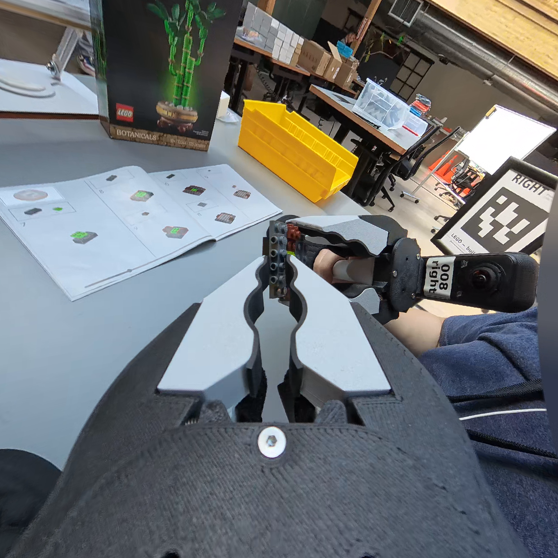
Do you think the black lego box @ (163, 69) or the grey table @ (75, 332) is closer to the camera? That's the grey table.
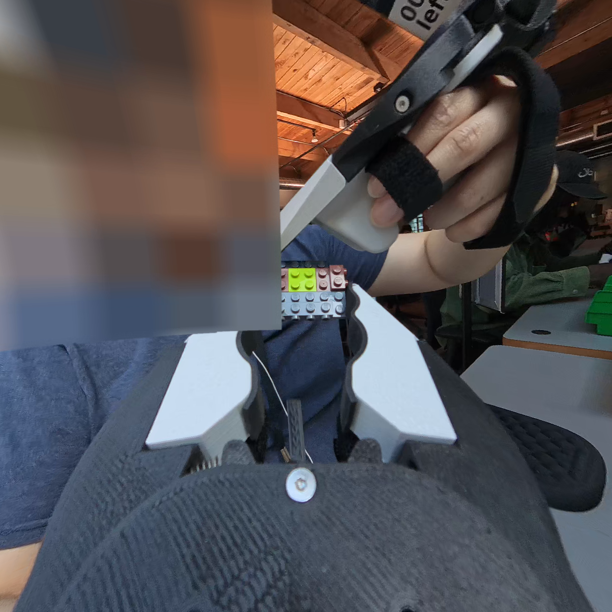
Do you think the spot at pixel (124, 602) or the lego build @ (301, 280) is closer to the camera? That's the spot at pixel (124, 602).
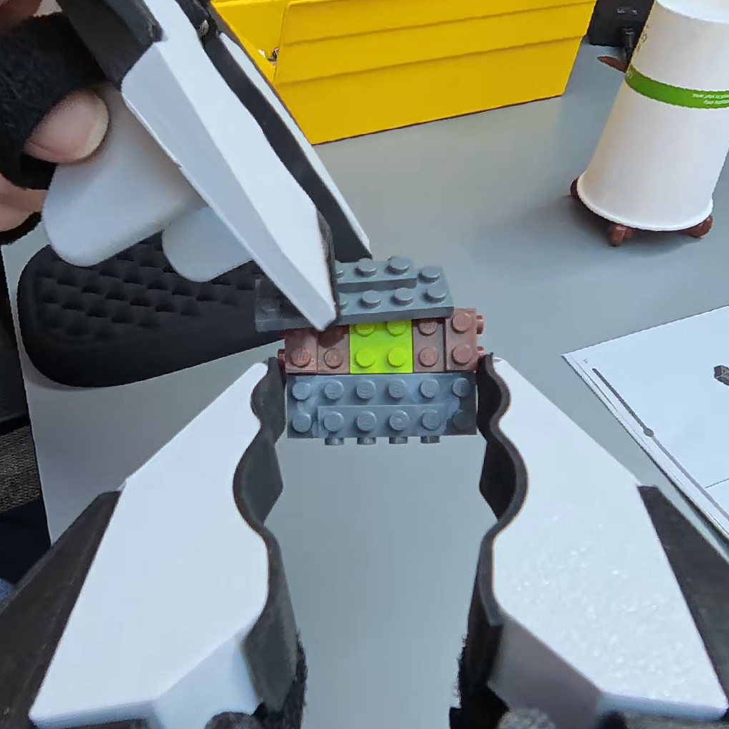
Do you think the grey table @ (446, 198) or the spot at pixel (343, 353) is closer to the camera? That's the spot at pixel (343, 353).
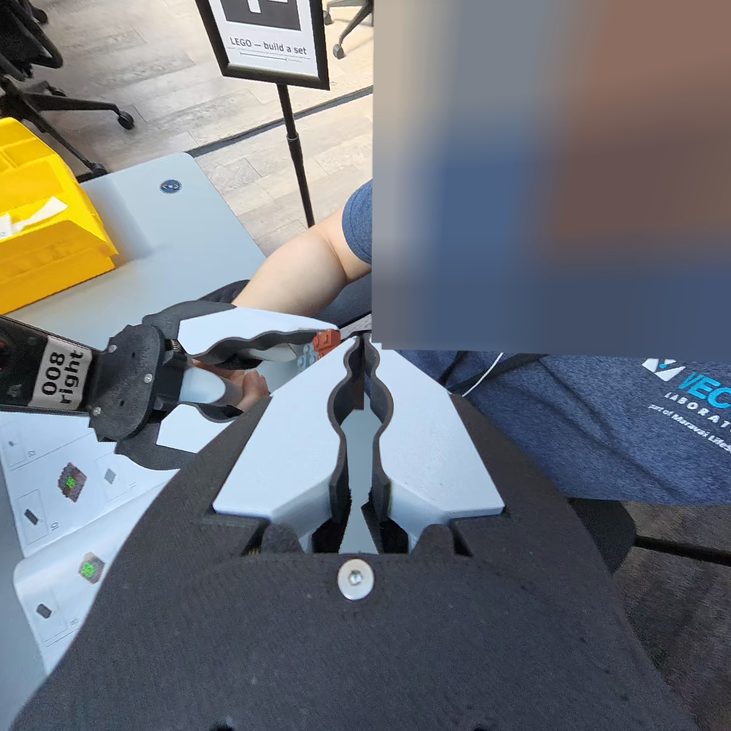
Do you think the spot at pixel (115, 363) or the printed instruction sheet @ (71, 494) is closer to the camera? That's the spot at pixel (115, 363).
